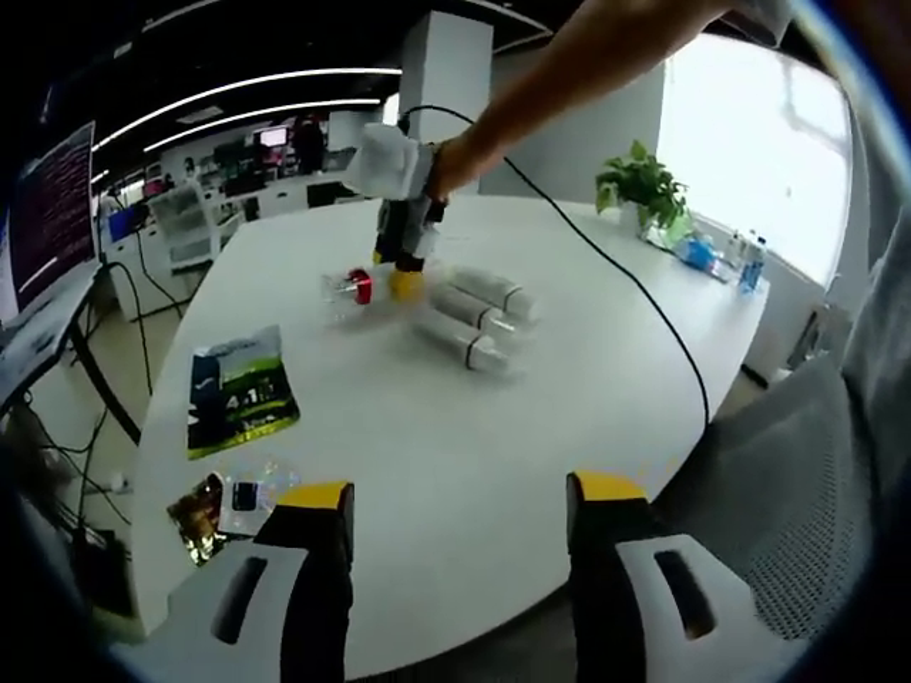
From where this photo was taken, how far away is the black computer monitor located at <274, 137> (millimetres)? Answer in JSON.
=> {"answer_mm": 3214}
